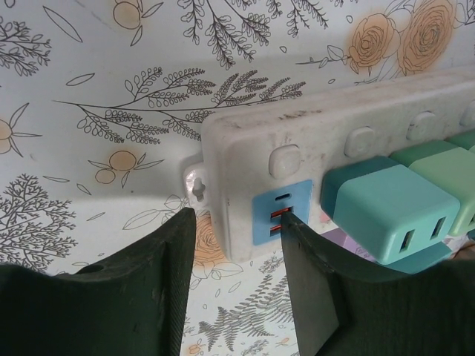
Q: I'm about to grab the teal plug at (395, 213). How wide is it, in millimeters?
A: My estimate is 57 millimeters.
